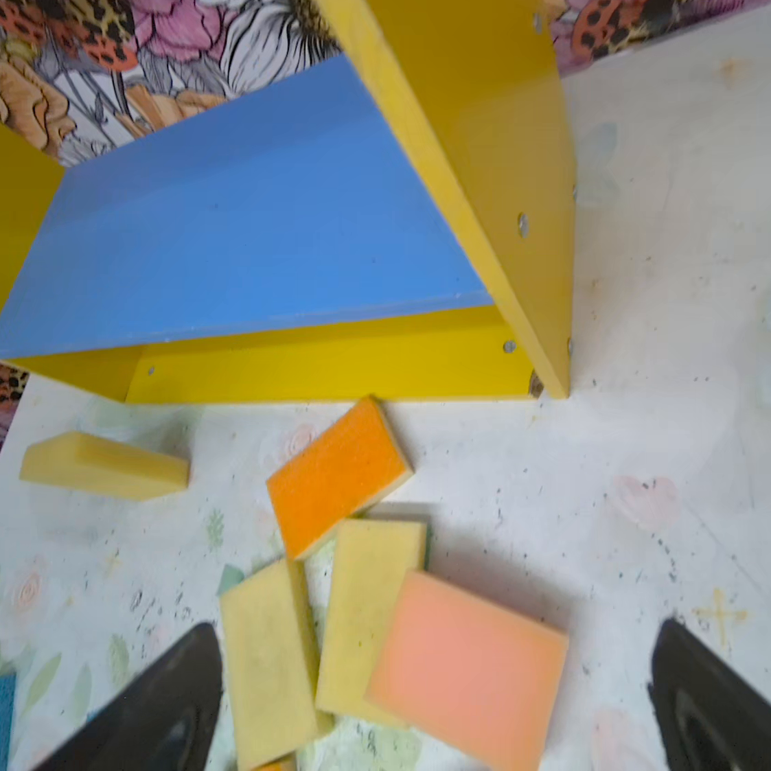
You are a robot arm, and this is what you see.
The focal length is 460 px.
Out of the peach-pink rectangular foam sponge @ (469, 669) and the yellow foam sponge @ (377, 549), the one positioned farther from the gripper's fingertips is the yellow foam sponge.
Since the orange sponge @ (349, 469) won't move, the peach-pink rectangular foam sponge @ (469, 669) must go to the left in the image to meet it.
Considering only the image's vertical axis, the way the orange sponge @ (349, 469) lies from the peach-pink rectangular foam sponge @ (469, 669) is up.
